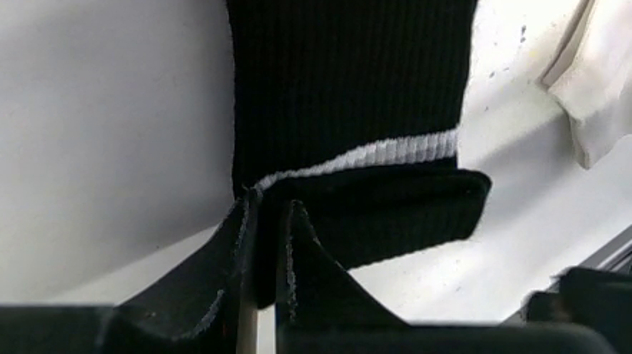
Question: How much further along its pointing direction must the tool tip go to reach the level of the white sock, in inches?
Answer: roughly 3.2 inches

Question: Is my end effector aligned on the white sock inside 2 inches?
Answer: no

